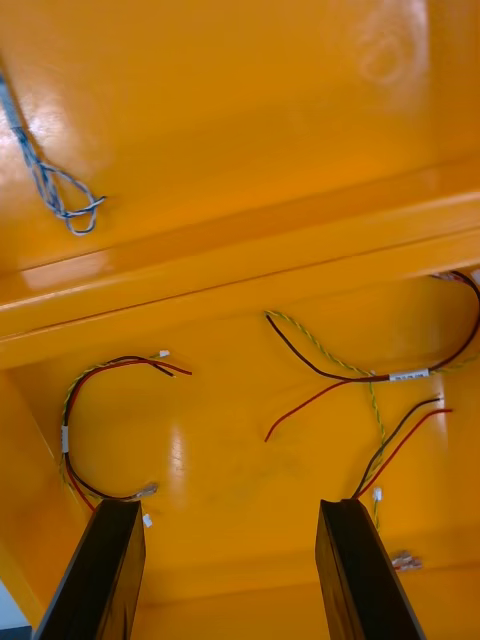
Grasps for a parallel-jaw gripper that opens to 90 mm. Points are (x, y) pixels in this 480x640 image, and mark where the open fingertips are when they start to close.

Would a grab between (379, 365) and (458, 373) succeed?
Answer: No

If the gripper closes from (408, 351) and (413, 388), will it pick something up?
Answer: Yes

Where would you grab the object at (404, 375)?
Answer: [[404, 389], [405, 352]]

